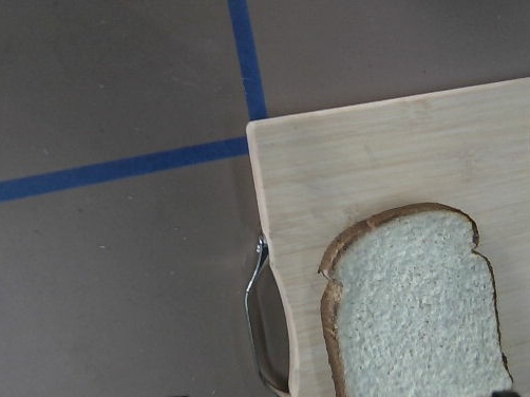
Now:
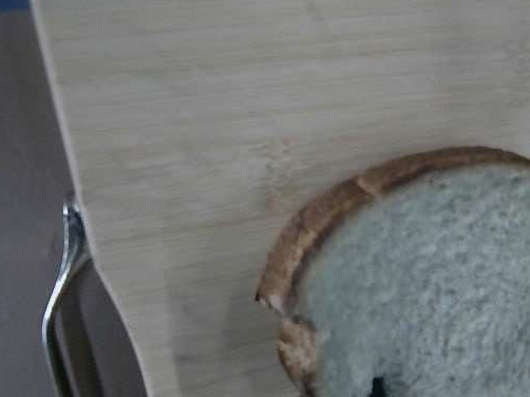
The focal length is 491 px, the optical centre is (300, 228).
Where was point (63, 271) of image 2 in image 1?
[252, 272]
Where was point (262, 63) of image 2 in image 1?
[346, 172]
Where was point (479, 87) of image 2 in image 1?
[446, 174]
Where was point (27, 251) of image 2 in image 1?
[237, 262]
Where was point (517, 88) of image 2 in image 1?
[466, 173]
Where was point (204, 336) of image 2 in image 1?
[320, 300]
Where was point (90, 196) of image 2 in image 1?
[272, 235]
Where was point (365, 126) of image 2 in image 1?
[393, 196]
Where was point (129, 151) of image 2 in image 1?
[289, 214]
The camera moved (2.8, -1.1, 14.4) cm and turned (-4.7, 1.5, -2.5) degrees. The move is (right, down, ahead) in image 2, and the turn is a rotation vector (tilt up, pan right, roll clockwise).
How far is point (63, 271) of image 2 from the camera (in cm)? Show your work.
Match in image 1: (252, 272)
Lens distortion: small
Without the rotation = (252, 272) rotated by (4.7, -1.5, 2.5) degrees = (238, 229)
Shift in x = 238 - 63 = 175 px
Pixels from centre = 238 - 300 = -62 px
Depth = (focal length · move right - pixels from centre · move ahead) / shift = (491 · 2.8 - (-62) · 14.4) / 175 = (1374.8 - (-892.8)) / 175 = 2267.6 / 175 = 13.0 cm
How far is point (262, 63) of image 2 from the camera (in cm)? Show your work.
Match in image 1: (346, 172)
Lens distortion: small
Without the rotation = (346, 172) rotated by (4.7, -1.5, 2.5) degrees = (337, 133)
Shift in x = 337 - 262 = 75 px
Pixels from centre = 337 - 300 = 37 px
Depth = (focal length · move right - pixels from centre · move ahead) / shift = (491 · 2.8 - 37 · 14.4) / 75 = (1374.8 - 532.8) / 75 = 842 / 75 = 11.2 cm
